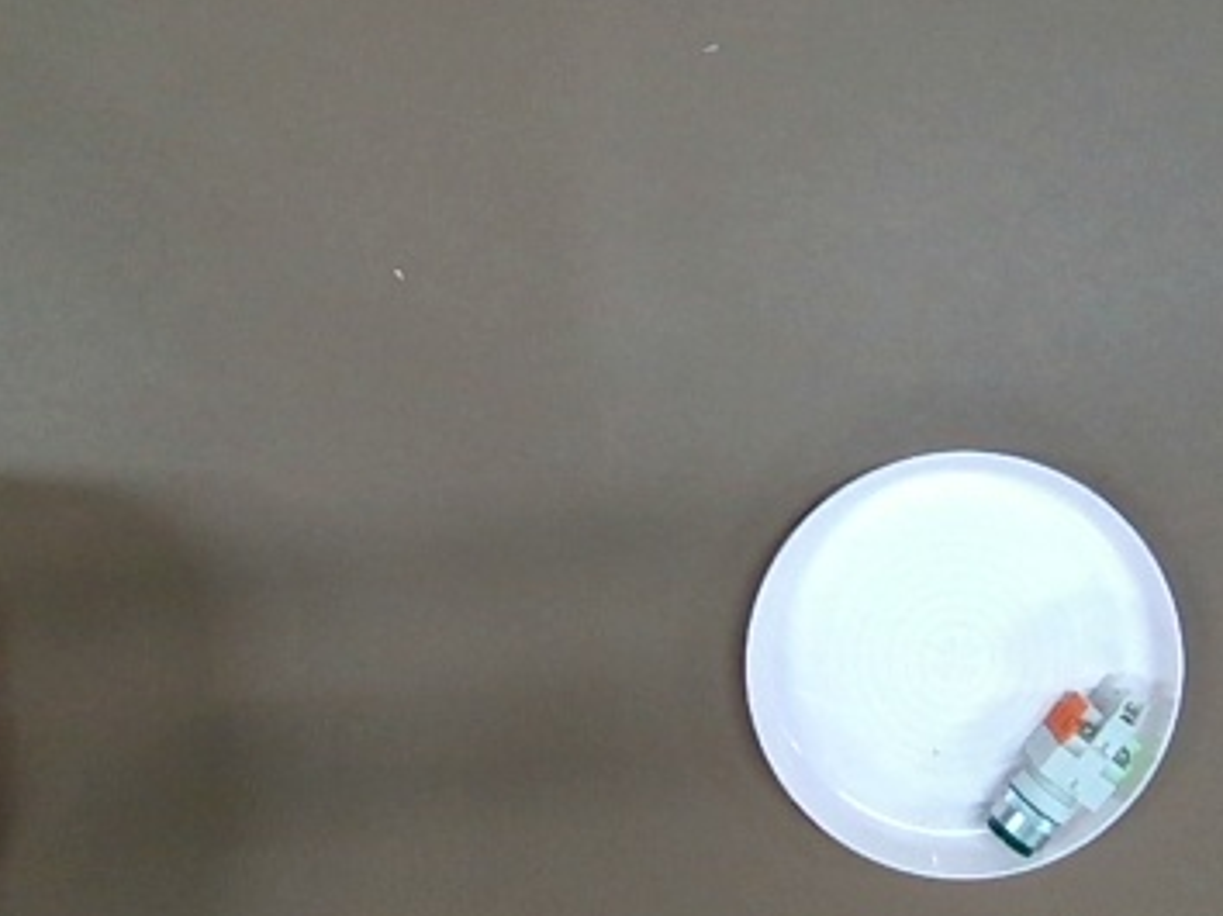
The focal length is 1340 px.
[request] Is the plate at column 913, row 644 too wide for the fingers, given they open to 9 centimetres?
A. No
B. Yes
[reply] B
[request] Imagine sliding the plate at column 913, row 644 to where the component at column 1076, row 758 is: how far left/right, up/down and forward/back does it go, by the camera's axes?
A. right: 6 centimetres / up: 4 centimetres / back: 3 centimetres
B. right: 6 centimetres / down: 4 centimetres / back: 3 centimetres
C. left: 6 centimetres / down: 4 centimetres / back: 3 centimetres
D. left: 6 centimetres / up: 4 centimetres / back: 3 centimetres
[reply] B
